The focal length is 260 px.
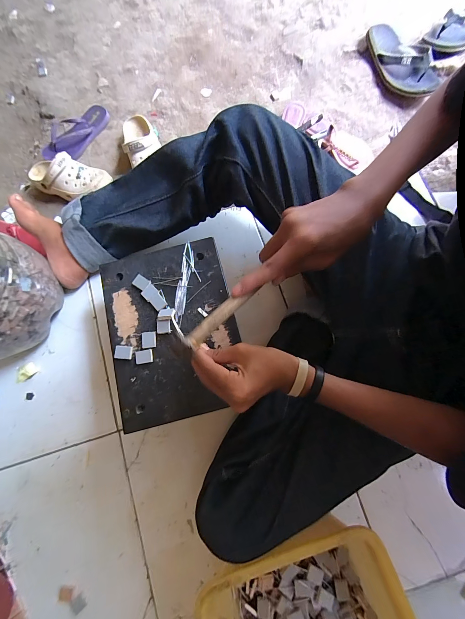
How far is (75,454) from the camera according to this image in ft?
1.627

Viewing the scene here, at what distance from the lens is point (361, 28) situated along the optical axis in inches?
29.72

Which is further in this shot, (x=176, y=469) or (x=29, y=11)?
(x=29, y=11)

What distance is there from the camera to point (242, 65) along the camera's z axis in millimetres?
791

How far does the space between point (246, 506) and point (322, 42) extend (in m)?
1.148

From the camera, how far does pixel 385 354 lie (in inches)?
14.79

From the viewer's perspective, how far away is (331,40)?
75.5 centimetres

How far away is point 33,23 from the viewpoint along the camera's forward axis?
0.918 m

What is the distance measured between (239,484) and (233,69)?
107.5 centimetres

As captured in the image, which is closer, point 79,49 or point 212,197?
point 212,197

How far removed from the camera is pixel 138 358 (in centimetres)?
39.8

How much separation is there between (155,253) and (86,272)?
20.0cm

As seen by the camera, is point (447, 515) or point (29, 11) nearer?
point (447, 515)

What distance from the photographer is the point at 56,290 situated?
51.7 cm

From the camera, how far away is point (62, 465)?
1.619 feet

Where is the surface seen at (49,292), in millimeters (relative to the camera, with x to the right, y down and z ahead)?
(-350, -33, 493)

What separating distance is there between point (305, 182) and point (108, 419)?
55.8cm

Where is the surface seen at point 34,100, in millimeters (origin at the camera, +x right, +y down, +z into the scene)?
(-646, -685, 844)

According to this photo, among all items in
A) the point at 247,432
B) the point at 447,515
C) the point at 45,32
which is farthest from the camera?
the point at 45,32

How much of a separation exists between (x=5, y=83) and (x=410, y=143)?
1.307m

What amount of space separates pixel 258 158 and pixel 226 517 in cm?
52.4

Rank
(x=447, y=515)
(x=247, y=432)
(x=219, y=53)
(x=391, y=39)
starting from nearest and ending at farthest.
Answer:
(x=247, y=432), (x=447, y=515), (x=391, y=39), (x=219, y=53)

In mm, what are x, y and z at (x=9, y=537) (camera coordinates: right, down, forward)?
(-405, 415, 470)
